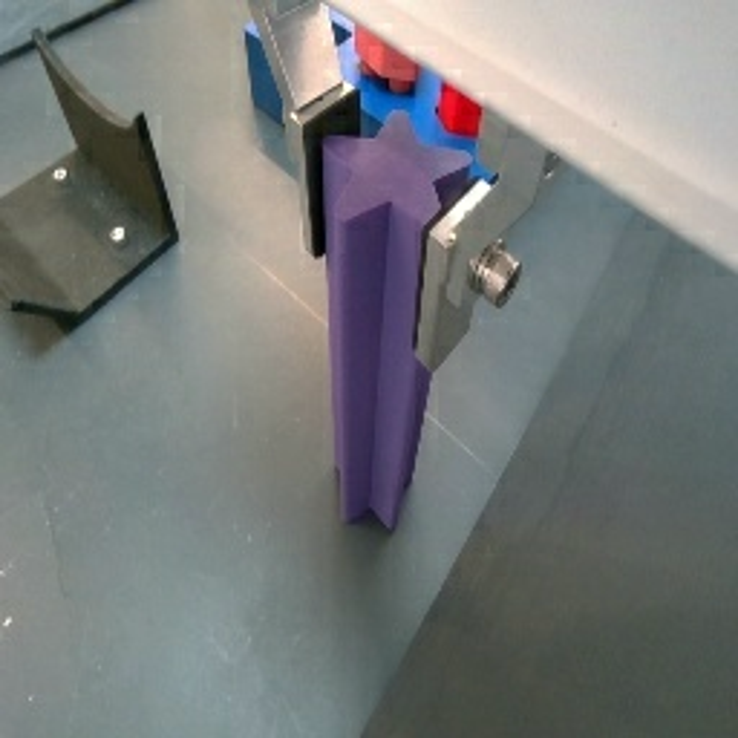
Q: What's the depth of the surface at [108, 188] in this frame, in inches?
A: 13.2
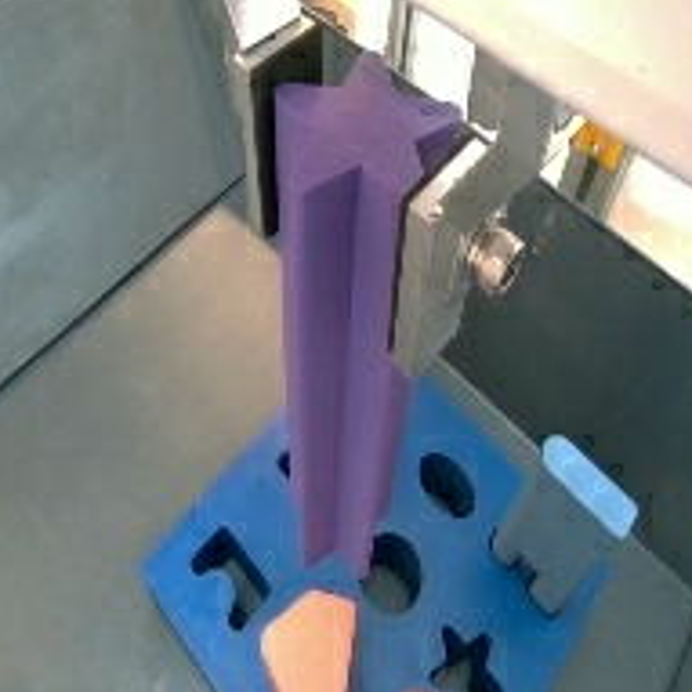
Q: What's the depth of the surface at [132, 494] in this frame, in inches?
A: 17.4
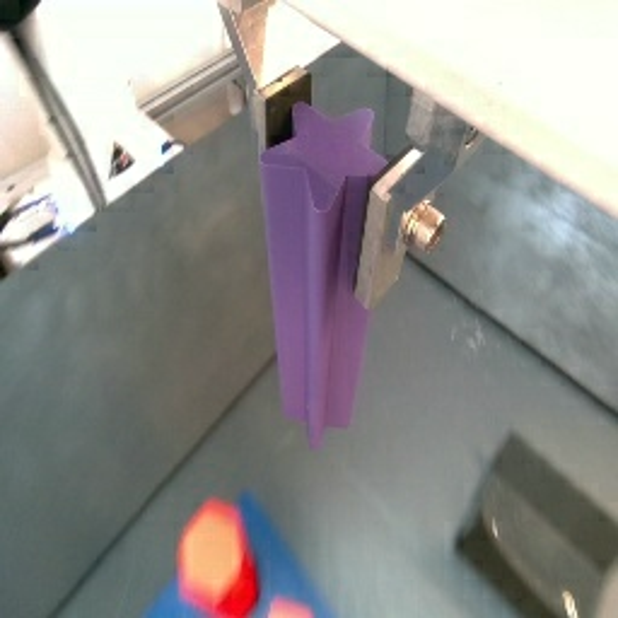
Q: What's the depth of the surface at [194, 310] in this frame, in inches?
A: 16.3
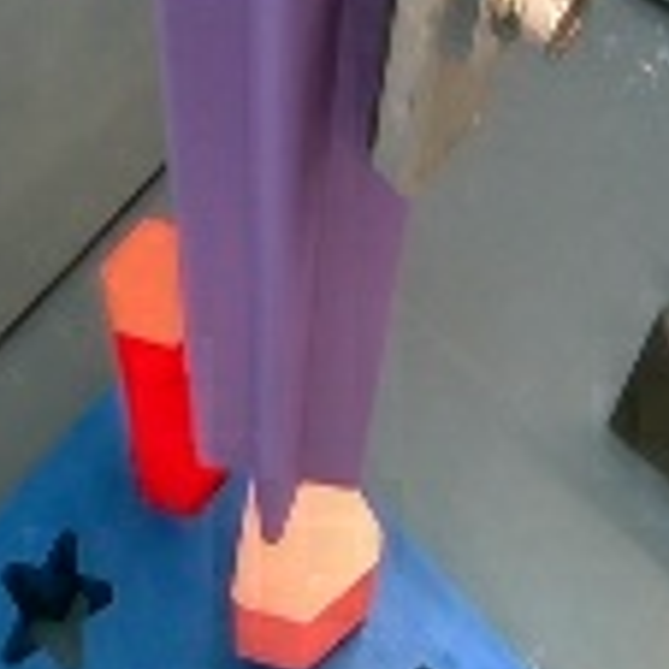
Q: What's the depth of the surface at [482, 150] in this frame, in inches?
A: 21.5
